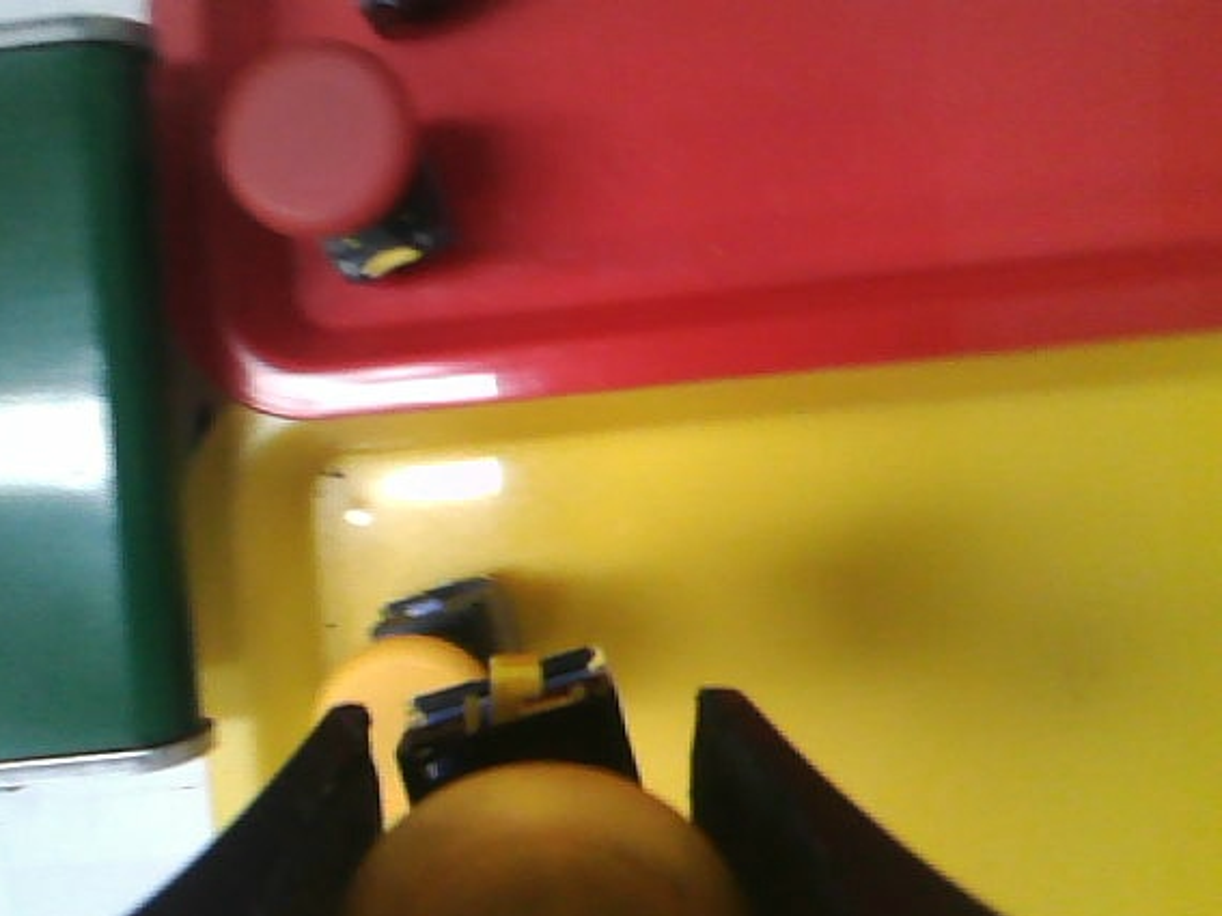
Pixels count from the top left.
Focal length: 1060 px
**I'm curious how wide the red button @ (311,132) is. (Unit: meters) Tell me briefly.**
The red button @ (311,132) has a width of 0.040 meters.

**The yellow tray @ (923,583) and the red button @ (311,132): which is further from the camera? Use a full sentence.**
Seen from the camera, of the yellow tray @ (923,583) and the red button @ (311,132) the further one is the yellow tray.

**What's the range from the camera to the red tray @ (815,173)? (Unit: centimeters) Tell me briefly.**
The depth of the red tray @ (815,173) is 27.0 centimeters.

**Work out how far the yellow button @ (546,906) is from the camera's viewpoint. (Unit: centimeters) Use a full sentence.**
The yellow button @ (546,906) has a depth from the camera of 8.6 centimeters.

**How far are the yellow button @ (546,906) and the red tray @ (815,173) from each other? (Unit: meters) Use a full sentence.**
The actual distance between the yellow button @ (546,906) and the red tray @ (815,173) is close to 0.228 meters.

